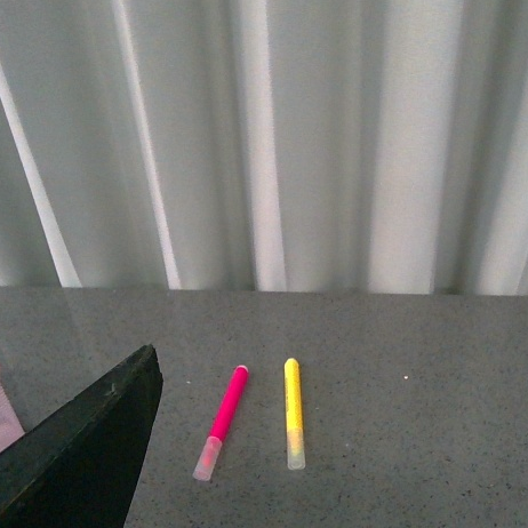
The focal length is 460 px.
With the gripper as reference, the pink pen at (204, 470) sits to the left.
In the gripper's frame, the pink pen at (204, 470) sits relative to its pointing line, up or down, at 28.6 cm down.
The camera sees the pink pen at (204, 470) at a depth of 39.3 cm.
